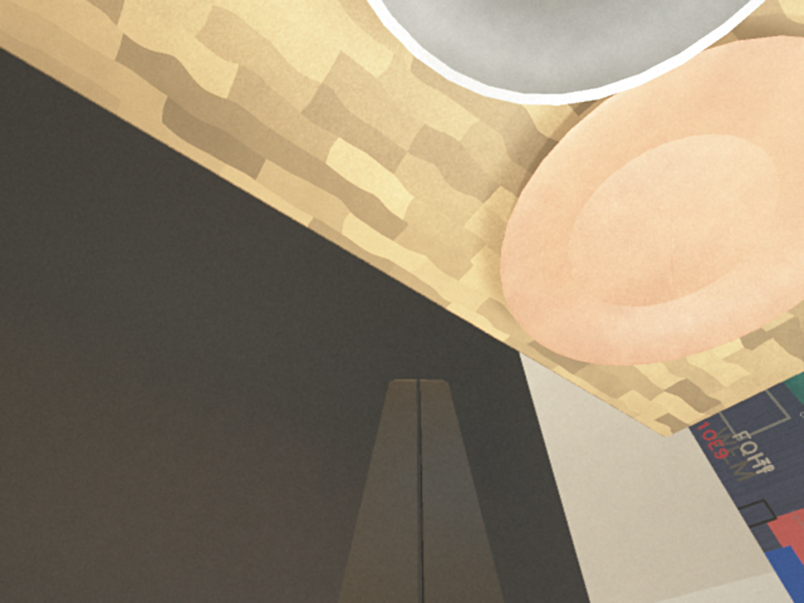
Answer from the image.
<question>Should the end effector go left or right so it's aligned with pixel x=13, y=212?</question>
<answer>left</answer>
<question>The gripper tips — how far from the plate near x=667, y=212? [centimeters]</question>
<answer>about 19.3 centimeters</answer>
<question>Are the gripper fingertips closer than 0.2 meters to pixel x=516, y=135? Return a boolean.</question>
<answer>true</answer>
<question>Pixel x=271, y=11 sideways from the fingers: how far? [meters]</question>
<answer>0.060 meters left</answer>
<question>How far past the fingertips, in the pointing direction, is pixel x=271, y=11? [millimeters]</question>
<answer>about 140 millimeters</answer>
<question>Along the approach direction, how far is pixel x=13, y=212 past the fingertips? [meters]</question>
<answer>about 0.175 meters</answer>
